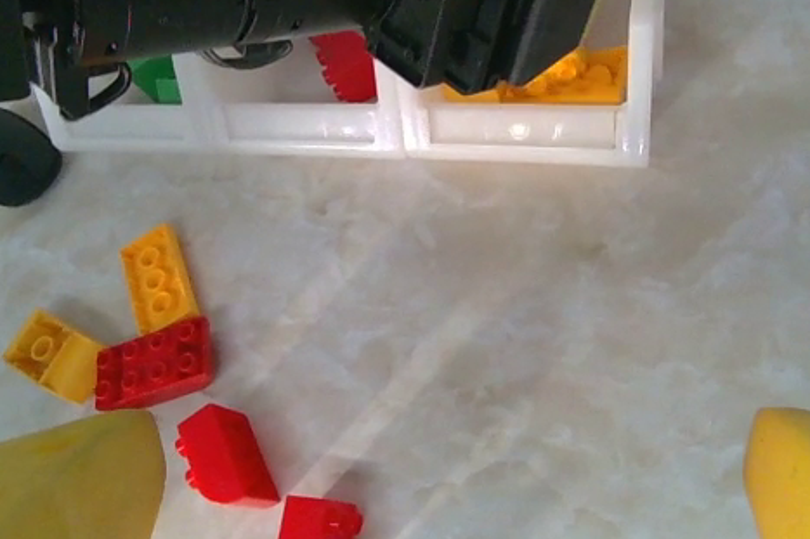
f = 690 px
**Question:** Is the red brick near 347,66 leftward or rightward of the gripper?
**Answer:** My answer: left.

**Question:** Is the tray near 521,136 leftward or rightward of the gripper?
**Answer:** My answer: right.

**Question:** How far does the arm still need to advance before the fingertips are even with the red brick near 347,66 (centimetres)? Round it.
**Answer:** The red brick near 347,66: 31 cm.

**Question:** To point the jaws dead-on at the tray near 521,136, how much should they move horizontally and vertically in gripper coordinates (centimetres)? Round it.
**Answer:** Shift 3 cm to the right and 5 cm down.

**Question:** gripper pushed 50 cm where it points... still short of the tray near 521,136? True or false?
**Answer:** False.

